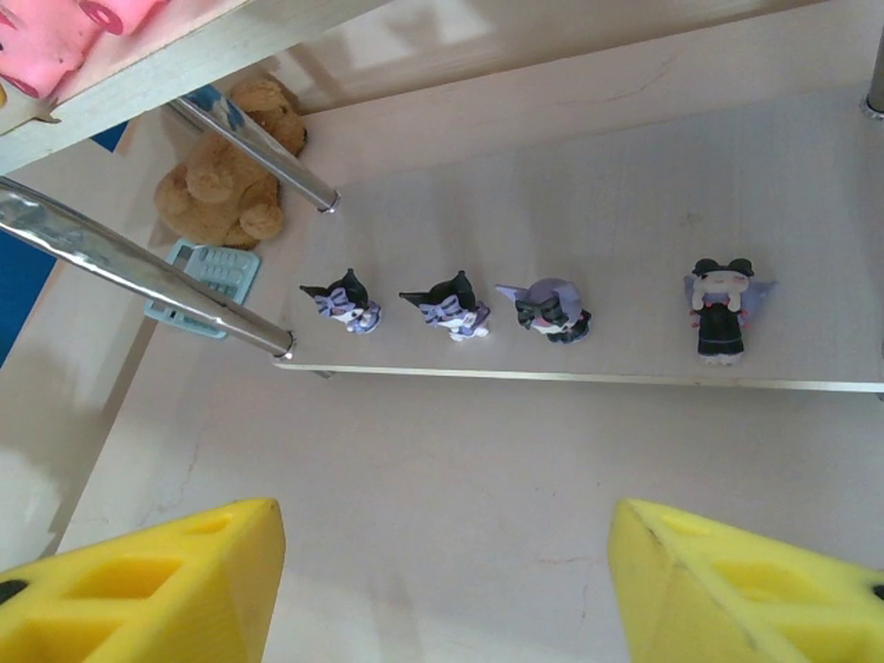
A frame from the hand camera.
Suppose the robot wants the pink pig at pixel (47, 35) dead centre in its view. Should it rotate the camera right or left?
Left.

If the arm slides the pink pig to the left in the image, does that move it toward or away from the dark purple-and-white figurine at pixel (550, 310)?
Away from.

Making a collage where they overlap and the real depth order is kept, which of the dark purple-and-white figurine or the pink pig goes in front?
The pink pig.

In the camera's view, would moving the gripper a little to the right bring it sideways nearer to the dark purple-and-white figurine?
Yes.

